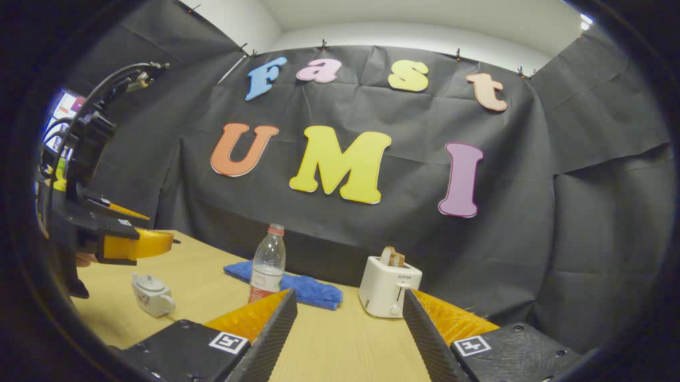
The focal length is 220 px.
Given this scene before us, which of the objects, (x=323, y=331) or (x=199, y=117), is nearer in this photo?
(x=323, y=331)

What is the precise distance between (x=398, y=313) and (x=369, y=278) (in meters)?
0.15

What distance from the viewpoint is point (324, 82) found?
993 millimetres

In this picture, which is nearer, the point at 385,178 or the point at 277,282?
the point at 277,282

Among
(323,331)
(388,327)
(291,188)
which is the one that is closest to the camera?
(323,331)

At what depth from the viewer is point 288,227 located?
804 millimetres

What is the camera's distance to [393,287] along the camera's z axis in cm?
48.3

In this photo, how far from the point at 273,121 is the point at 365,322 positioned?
3.333 feet

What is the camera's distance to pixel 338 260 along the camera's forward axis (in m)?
0.76

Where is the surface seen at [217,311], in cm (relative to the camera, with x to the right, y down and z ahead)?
(-25.4, 26.9, 31.5)

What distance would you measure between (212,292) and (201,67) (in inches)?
60.93

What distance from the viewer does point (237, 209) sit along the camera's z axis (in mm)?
869

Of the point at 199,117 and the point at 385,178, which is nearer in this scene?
the point at 385,178

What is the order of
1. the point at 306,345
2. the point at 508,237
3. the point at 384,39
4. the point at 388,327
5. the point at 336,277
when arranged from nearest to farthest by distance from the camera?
1. the point at 306,345
2. the point at 388,327
3. the point at 508,237
4. the point at 336,277
5. the point at 384,39

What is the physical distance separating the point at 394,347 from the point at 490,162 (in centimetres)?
76.0

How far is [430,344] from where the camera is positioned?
0.07 metres

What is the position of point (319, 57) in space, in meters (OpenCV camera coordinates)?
(-0.144, -0.939, 1.086)

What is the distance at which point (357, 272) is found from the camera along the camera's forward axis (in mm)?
740

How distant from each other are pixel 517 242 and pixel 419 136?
1.973ft

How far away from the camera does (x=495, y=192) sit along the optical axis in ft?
2.09

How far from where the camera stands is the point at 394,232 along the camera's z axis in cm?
73.0

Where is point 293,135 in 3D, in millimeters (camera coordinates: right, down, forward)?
(-210, -286, 929)

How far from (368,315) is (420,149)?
2.236 feet
